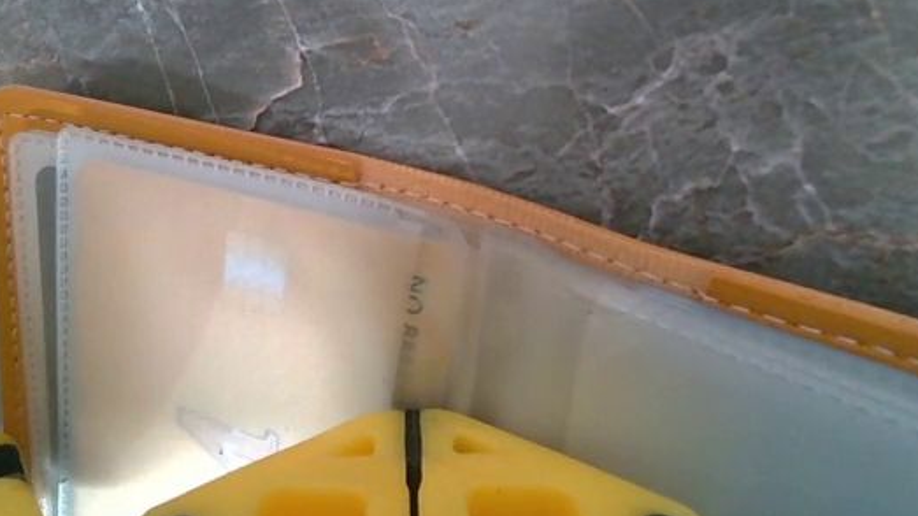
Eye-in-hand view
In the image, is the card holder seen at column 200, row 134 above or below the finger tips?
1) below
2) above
2

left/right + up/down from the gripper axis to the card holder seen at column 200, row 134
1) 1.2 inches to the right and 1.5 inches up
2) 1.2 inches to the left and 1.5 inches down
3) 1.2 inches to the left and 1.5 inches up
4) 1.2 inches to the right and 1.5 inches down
3

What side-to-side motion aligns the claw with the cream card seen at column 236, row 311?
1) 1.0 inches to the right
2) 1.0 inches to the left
2

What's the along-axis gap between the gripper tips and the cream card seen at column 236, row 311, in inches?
0.3 inches

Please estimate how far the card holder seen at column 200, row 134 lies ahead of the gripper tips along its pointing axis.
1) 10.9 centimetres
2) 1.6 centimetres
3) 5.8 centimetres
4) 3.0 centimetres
2

